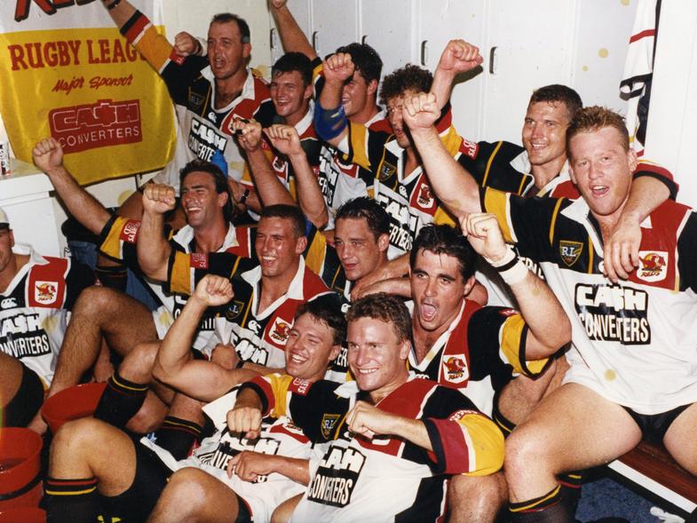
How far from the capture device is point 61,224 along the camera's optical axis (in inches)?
179

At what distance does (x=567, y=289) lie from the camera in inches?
96.4

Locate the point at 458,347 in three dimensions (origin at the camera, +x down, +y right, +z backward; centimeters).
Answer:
(30, 38, -255)

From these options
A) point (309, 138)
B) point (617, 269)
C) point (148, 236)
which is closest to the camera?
point (617, 269)

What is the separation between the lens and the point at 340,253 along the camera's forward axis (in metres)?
3.25

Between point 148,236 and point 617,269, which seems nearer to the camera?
point 617,269

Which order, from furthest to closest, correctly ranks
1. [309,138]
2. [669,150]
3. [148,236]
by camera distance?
[309,138], [148,236], [669,150]

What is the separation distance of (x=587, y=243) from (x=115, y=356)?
2.17 m

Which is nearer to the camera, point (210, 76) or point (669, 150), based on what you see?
point (669, 150)

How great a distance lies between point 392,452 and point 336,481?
193mm

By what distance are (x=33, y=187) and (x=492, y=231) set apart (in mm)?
2483

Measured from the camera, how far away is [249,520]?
231 centimetres

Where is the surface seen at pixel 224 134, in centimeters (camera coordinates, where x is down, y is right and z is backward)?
(-76, -74, -440)

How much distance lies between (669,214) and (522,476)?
93cm

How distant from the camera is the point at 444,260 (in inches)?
102

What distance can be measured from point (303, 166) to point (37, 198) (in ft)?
4.50

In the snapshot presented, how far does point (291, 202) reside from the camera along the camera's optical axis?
361 centimetres

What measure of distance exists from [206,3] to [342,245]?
8.49 ft

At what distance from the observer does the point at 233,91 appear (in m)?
4.36

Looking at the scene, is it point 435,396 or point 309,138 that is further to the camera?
point 309,138

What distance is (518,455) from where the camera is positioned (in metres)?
2.19

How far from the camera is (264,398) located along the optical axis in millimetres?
2538

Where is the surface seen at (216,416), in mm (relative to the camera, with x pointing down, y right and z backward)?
(535, -455, -2531)
